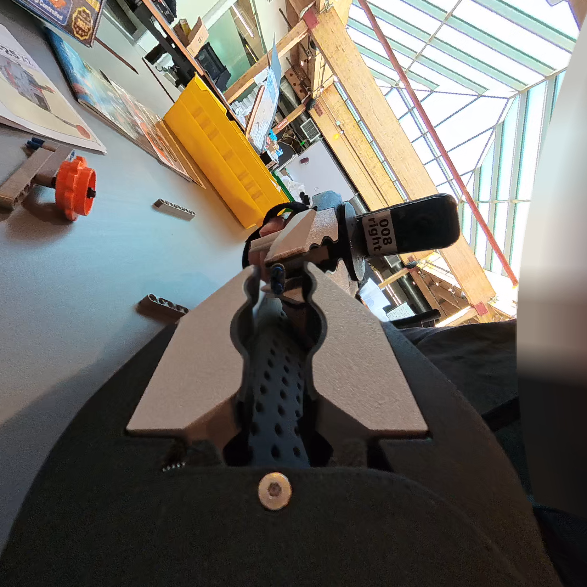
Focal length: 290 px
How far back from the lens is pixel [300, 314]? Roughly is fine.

Approximately 39 centimetres.

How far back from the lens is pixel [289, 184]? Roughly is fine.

Approximately 190 centimetres.

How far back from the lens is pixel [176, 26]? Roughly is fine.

Approximately 248 centimetres.

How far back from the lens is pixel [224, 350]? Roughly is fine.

Approximately 8 centimetres.

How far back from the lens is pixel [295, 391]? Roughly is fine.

Approximately 29 centimetres.

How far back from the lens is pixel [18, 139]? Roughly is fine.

Approximately 19 centimetres.

